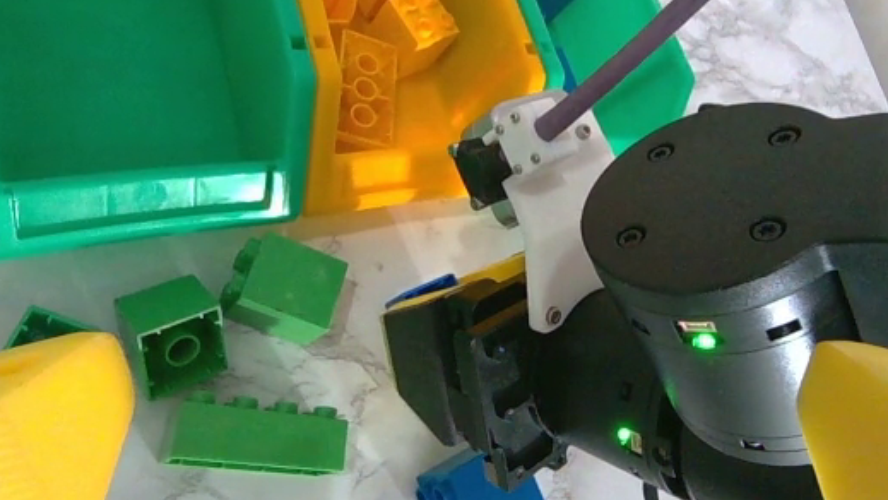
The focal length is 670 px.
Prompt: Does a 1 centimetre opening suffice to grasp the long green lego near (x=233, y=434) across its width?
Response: no

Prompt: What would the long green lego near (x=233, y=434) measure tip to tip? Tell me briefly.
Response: Measured end to end, the long green lego near (x=233, y=434) is approximately 6.4 centimetres.

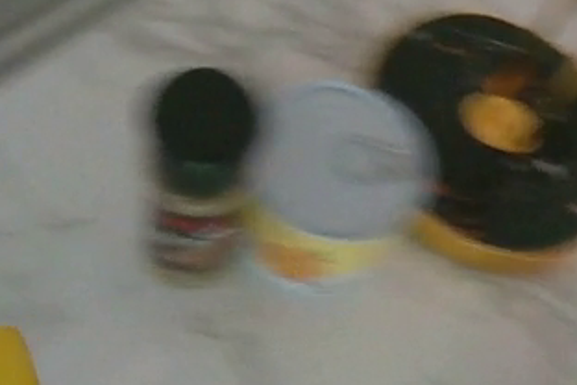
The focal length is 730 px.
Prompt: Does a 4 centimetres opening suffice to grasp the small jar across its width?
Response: yes

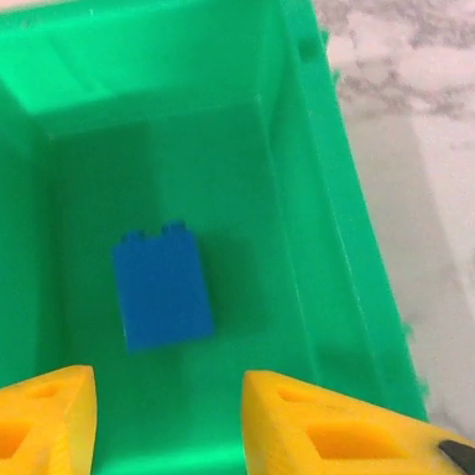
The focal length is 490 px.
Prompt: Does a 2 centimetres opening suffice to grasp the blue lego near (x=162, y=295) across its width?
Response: no

